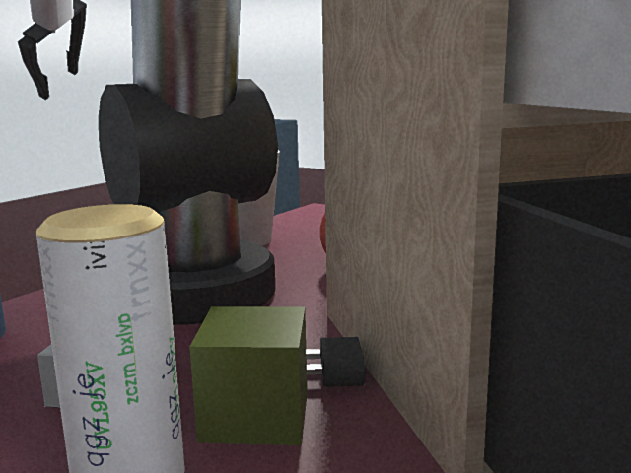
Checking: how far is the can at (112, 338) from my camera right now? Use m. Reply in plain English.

The distance between the lens and the can at (112, 338) is 0.255 metres.

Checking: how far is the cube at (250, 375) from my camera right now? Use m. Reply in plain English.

The distance between the lens and the cube at (250, 375) is 0.324 metres.

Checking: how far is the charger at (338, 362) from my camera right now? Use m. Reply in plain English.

The distance between the lens and the charger at (338, 362) is 0.388 metres.

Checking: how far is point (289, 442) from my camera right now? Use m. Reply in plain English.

The distance between the lens and point (289, 442) is 0.333 metres.

